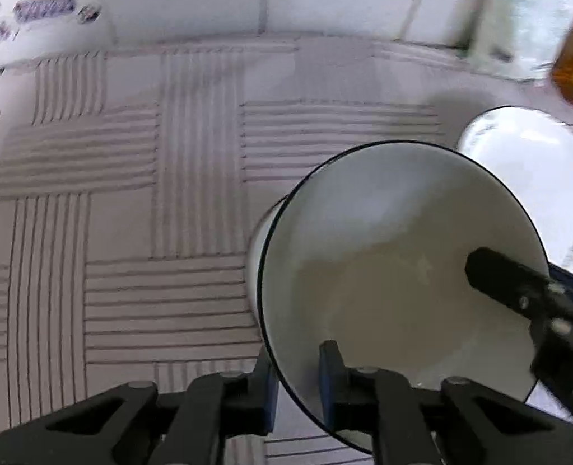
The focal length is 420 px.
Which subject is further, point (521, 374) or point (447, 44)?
point (447, 44)

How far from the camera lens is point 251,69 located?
1.225 ft

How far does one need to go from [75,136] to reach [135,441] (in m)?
0.332

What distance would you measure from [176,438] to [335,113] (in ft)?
1.106

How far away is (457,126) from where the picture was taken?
379mm

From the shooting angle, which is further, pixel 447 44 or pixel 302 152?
pixel 447 44

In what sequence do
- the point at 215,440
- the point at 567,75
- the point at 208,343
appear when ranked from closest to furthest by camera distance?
the point at 215,440
the point at 208,343
the point at 567,75

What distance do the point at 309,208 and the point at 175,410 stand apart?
0.288ft

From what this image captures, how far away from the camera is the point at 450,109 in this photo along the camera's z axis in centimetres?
38.6

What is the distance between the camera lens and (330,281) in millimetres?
164

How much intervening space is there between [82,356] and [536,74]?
0.516m

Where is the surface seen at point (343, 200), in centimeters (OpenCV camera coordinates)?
(2.1, -1.2, 15.9)

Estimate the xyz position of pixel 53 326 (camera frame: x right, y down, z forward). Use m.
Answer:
(-0.180, 0.069, 0.282)

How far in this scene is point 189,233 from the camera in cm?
31.6

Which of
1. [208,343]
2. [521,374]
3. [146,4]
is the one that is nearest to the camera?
[521,374]

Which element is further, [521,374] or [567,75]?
[567,75]

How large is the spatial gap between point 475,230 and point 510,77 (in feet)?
1.080

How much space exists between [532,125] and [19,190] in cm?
46.9

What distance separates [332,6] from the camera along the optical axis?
0.374 meters

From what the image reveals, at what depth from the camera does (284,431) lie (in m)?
0.271

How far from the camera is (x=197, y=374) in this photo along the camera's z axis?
0.281 meters

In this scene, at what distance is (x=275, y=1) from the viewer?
36.1cm

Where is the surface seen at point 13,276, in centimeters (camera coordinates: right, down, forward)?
(-22.4, 3.2, 29.1)
